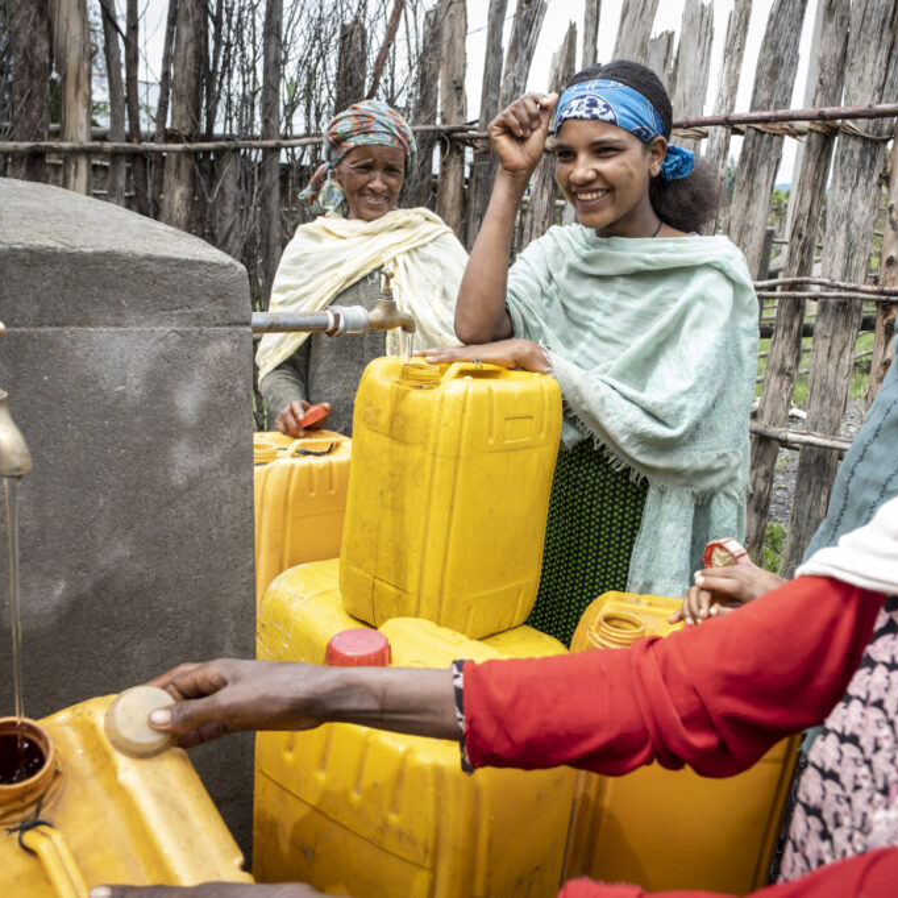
Prompt: Could you check which is nearer to the camera, the yellow jerrycan located at (396, 777) or the woman with blue headband located at (618, 337)?
Response: yellow jerrycan

Prompt: Which of the blue patterned headband located at (624, 117) and the metal pipe located at (312, 321) is the camera farther from?
Response: blue patterned headband

